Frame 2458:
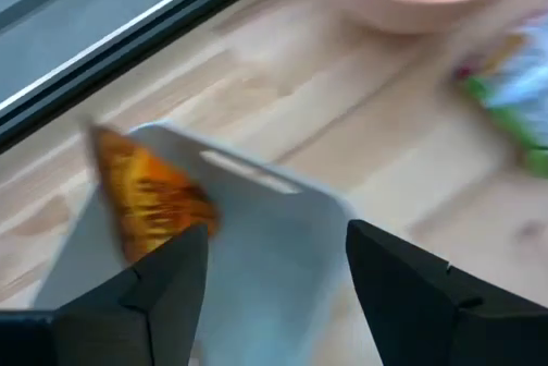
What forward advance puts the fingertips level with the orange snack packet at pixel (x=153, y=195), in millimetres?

71 mm.

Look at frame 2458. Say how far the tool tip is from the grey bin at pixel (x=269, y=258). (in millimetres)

143 mm.

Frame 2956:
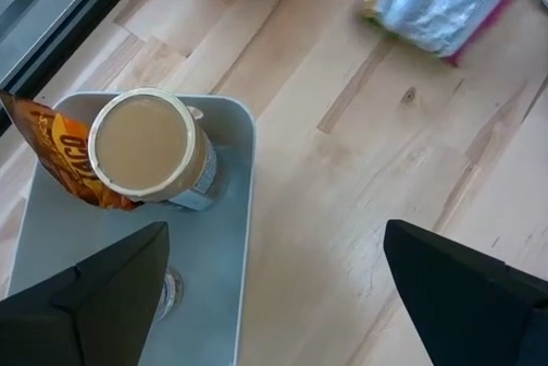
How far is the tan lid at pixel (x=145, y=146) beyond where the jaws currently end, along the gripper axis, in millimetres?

81 mm.

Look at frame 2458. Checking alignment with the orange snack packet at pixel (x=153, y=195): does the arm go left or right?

Left.

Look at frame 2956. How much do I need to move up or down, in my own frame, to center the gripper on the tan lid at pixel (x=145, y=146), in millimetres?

6 mm up.

